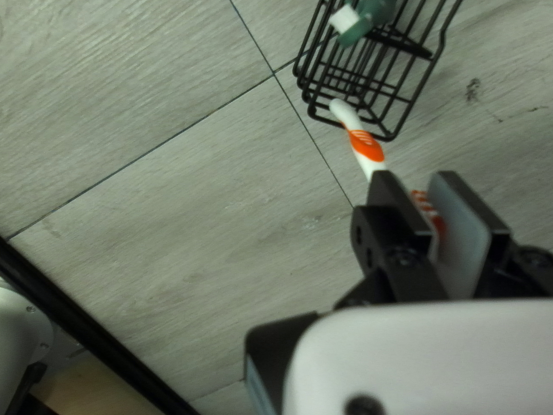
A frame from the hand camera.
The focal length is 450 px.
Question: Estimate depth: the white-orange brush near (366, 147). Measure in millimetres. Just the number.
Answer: 207

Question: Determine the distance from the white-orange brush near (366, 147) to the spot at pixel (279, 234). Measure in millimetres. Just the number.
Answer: 247

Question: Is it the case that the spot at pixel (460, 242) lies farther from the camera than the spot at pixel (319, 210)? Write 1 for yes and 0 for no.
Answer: 0

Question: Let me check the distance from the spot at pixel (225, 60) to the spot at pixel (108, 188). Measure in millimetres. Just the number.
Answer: 159

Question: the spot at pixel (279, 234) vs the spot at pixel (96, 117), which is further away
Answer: spot at pixel (279, 234)

